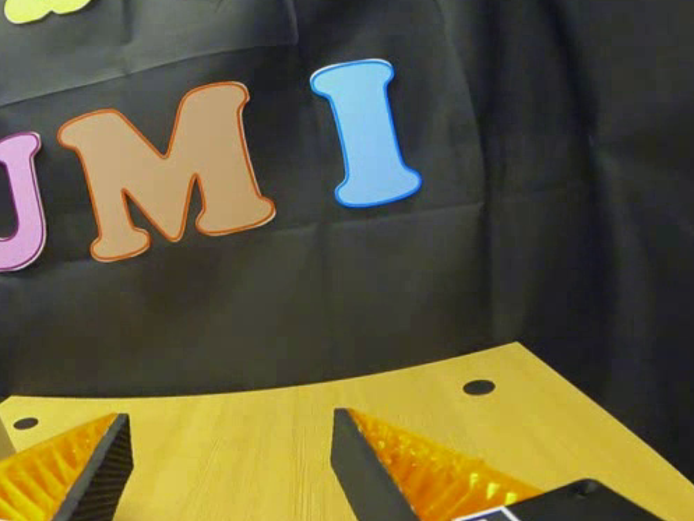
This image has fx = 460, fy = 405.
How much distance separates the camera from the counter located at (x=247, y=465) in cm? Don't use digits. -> Fifty-seven centimetres
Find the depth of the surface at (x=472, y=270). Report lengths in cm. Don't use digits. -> Eighty-three centimetres
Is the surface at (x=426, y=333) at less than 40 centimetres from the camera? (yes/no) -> No
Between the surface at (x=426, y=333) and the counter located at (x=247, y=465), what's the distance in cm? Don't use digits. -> Forty-two centimetres
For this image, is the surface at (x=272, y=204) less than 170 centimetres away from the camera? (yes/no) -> Yes
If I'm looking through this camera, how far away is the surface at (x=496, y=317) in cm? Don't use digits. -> Eighty-five centimetres
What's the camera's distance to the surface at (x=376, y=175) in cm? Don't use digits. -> Seventy-nine centimetres
